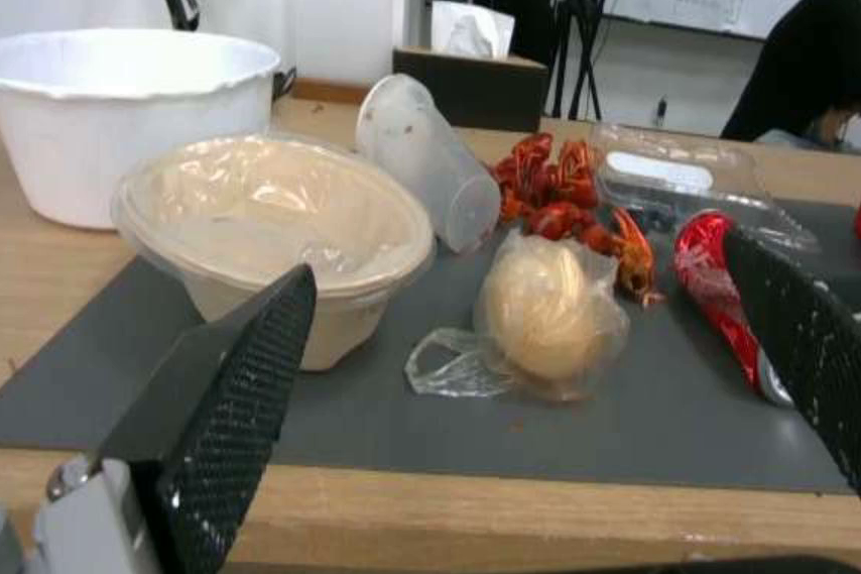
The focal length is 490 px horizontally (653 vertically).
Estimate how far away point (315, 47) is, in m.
0.749
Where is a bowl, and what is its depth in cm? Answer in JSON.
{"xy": [228, 211], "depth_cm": 34.0}
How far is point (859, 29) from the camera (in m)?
1.529
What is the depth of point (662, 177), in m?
0.584
